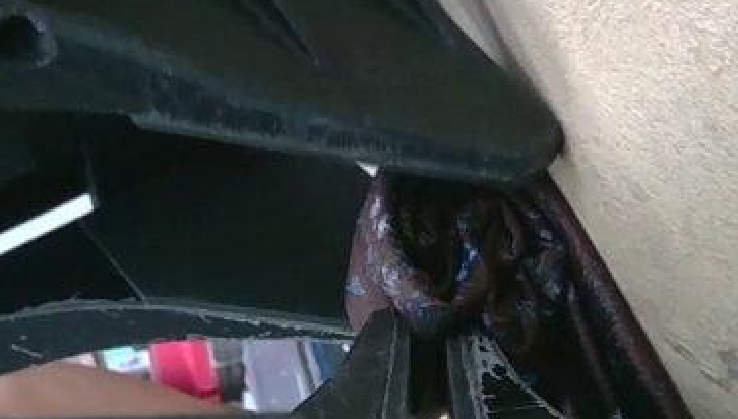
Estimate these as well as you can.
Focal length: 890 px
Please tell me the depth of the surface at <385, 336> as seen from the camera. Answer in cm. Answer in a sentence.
Along the camera's viewing axis, the surface at <385, 336> is 12.7 centimeters out.
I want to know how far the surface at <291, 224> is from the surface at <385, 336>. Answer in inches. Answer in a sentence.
The vector from the surface at <291, 224> to the surface at <385, 336> has a length of 2.5 inches.
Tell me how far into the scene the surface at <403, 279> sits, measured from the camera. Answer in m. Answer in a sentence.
In camera coordinates, the surface at <403, 279> has a depth of 0.136 meters.
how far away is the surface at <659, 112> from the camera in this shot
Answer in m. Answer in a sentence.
From the viewpoint of this photo, the surface at <659, 112> is 0.109 meters away.
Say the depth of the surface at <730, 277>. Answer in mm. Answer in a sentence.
From where the picture was taken, the surface at <730, 277> is about 104 millimeters away.
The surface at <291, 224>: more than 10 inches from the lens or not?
no
